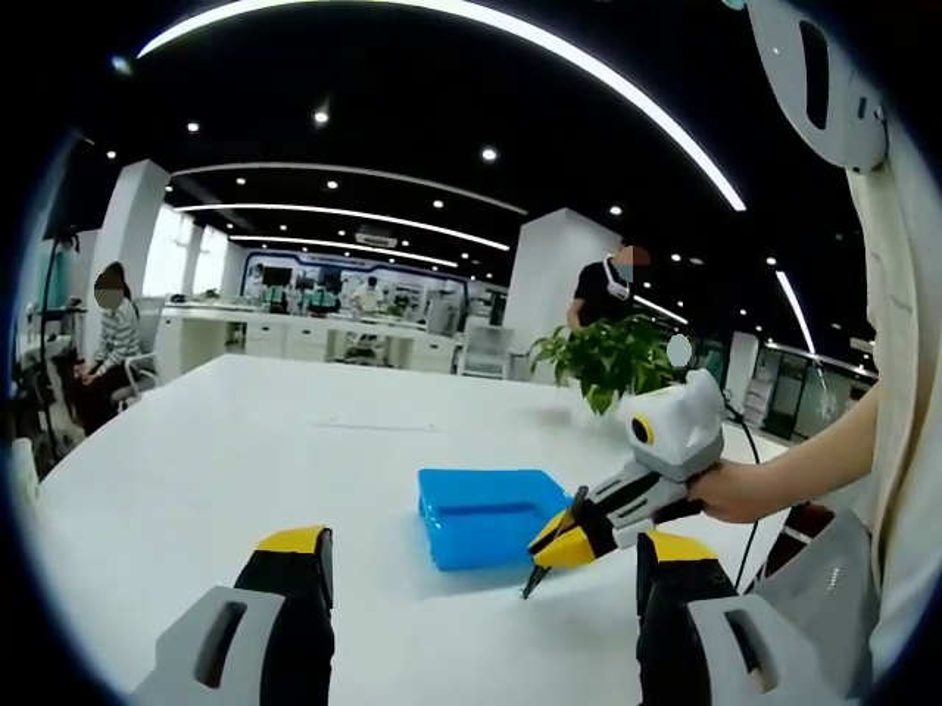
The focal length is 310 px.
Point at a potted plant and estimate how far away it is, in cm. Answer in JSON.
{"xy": [615, 361], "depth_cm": 72.5}
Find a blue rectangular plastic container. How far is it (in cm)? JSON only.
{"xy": [482, 515], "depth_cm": 35.9}
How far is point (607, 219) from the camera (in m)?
3.20
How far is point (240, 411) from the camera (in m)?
0.47
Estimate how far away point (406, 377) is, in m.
1.06
